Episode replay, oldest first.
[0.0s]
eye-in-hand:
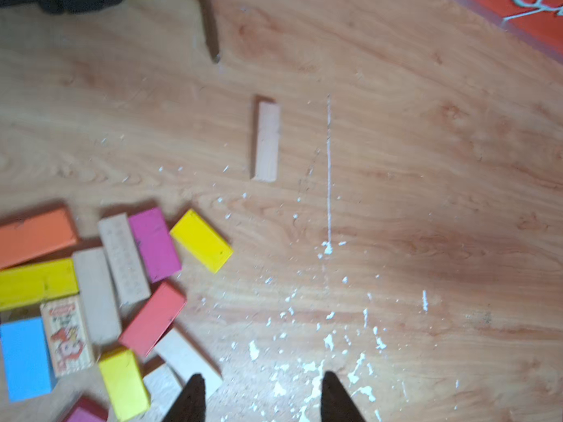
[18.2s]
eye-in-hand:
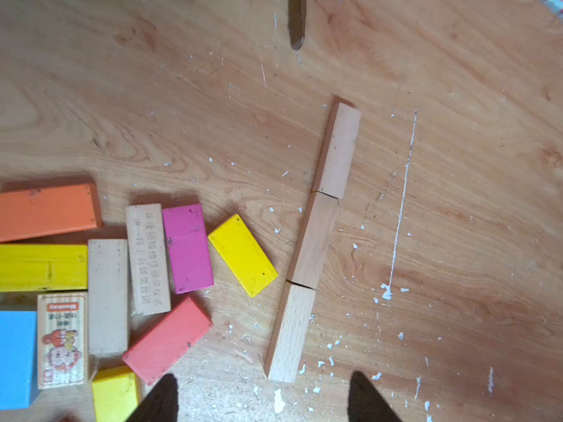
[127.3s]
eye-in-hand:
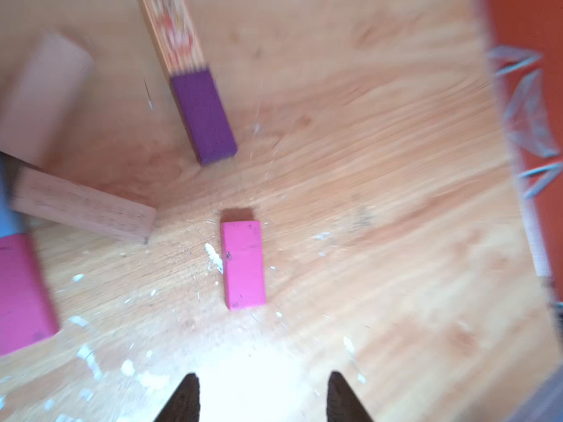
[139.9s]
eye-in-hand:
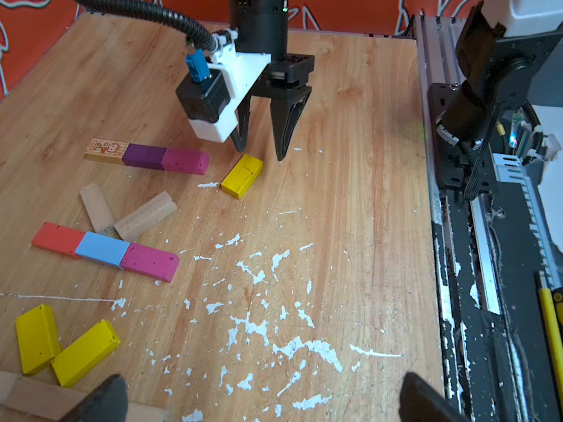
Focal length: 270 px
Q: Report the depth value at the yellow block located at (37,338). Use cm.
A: 28.1 centimeters
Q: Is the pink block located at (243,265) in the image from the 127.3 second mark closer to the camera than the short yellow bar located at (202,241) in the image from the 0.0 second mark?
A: yes
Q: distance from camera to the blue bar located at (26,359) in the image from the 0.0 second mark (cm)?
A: 22.2 centimeters
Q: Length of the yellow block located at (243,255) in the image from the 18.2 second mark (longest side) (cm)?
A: 5.9 centimeters
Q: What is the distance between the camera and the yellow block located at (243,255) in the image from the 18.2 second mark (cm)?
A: 21.8 centimeters
